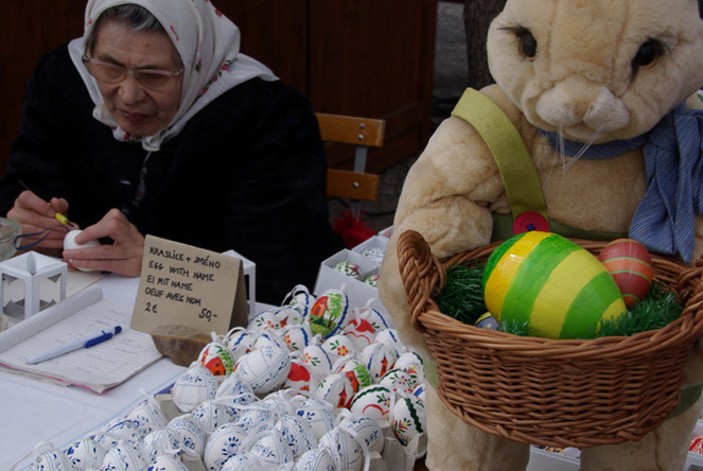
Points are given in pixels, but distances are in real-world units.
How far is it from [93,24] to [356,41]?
2913 millimetres

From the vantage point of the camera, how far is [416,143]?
229 inches

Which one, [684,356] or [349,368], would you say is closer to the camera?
[684,356]

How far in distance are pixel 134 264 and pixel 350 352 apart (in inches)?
25.6

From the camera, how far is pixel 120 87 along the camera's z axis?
84.3 inches

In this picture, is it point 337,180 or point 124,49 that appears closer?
point 124,49

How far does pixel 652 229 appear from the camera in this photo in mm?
1162

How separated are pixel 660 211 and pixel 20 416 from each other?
3.41ft

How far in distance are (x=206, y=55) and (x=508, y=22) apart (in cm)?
131

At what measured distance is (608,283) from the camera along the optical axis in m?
1.03

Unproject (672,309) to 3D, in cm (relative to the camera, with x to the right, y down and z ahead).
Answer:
(39, 9, 107)

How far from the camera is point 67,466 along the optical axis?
117 centimetres

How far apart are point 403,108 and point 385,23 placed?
1.94 feet

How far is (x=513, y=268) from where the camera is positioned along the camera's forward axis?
41.4 inches

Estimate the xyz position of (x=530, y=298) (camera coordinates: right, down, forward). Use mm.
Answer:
(208, 74, 1025)

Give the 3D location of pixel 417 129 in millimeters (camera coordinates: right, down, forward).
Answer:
(432, -696, 5781)

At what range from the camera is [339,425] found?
128cm

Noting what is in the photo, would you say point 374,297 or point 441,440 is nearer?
point 441,440

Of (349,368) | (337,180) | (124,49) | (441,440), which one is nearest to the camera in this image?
(441,440)

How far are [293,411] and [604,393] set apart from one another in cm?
55

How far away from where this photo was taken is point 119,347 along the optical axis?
5.38 ft

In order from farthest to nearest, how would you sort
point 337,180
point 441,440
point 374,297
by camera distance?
point 337,180
point 374,297
point 441,440

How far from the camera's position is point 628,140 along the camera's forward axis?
1.17m
